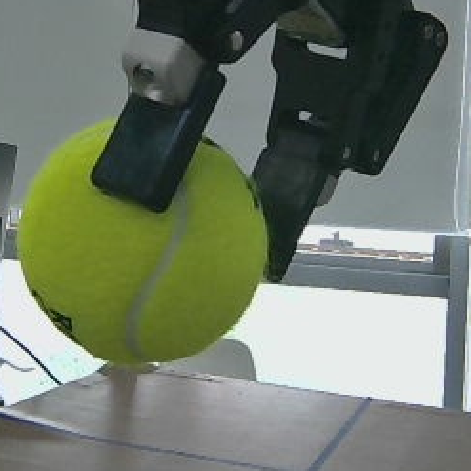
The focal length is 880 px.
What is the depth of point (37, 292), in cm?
23.5
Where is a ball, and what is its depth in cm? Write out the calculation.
Location: (142, 285)
Edge pixels: (19, 222), (262, 272)
Apparent span = sqrt((262 - 19)**2 + (272 - 222)**2) = 248 px
True span ~ 6.6 cm
Distance = focal length * true span / apparent span = 880 * 6.6 / 248 = 23.4 cm
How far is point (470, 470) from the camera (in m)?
0.953
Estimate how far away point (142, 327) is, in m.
0.227
